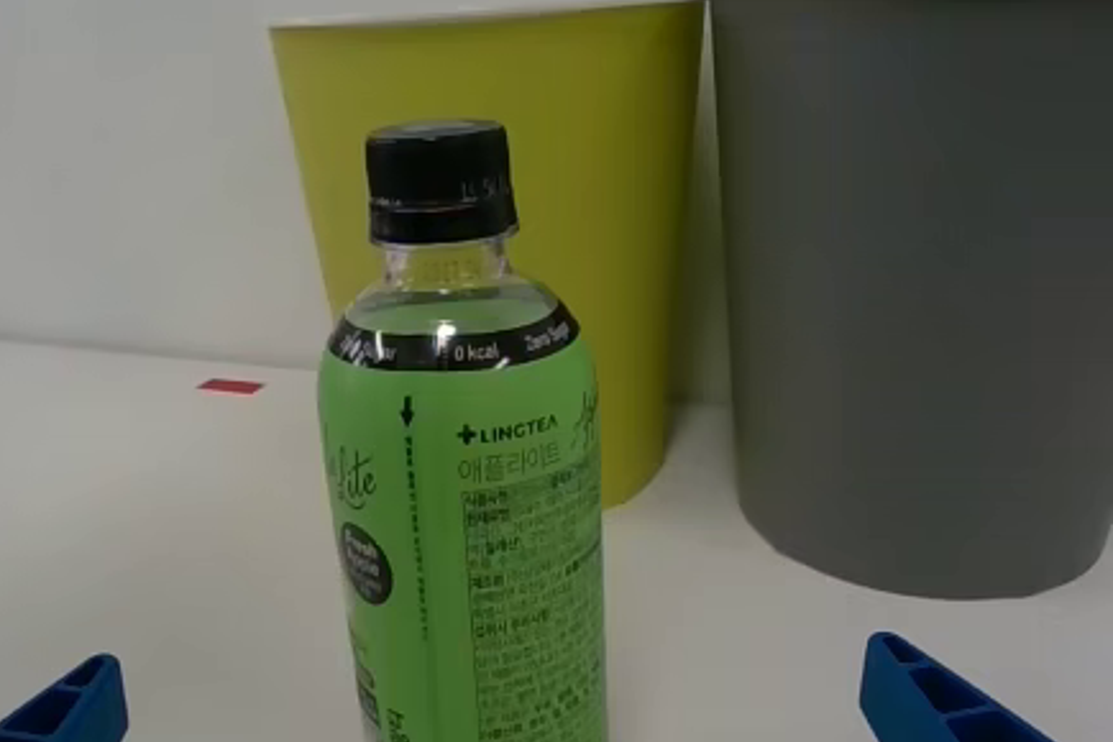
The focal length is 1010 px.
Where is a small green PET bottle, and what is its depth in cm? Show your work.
Location: (474, 553)
Edges: (339, 554), (599, 528)
Size in the image = √((599 - 339)² + (554 - 528)²) = 261 px
True size ≈ 5.9 cm
Distance = focal length × true size / size in the image = 1010 × 5.9 / 261 = 22.8 cm
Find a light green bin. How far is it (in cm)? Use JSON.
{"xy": [610, 226], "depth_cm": 42.2}
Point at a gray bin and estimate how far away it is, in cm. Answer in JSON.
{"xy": [924, 282], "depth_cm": 34.7}
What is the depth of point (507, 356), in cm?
20.3
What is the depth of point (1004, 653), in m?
0.362
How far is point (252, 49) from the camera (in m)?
0.624
